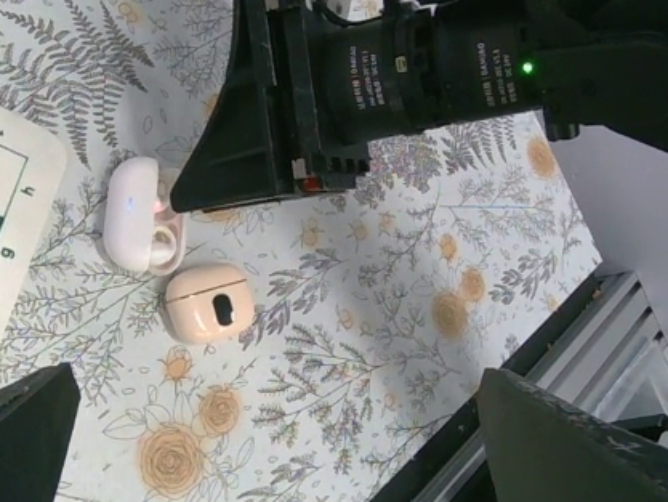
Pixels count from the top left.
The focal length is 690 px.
Input: How far away does the spot at pixel (92, 401) sit from the point where this was shot?
Output: I'd estimate 36.4 cm.
Input: How far away does the spot at pixel (281, 350) sit from the point where this was shot?
Output: I'd estimate 44.8 cm.
Input: How far away does the spot at pixel (143, 377) sit from the point where this was shot?
Output: I'd estimate 38.5 cm.
Input: How far away does the spot at pixel (433, 430) sit from the point where this was shot?
Output: I'd estimate 51.6 cm.
Input: How far away does the spot at pixel (627, 440) sit from the point where this was shot?
Output: I'd estimate 10.5 cm.
Input: How far away does the spot at pixel (64, 236) sit from the point where this was shot?
Output: I'd estimate 37.6 cm.
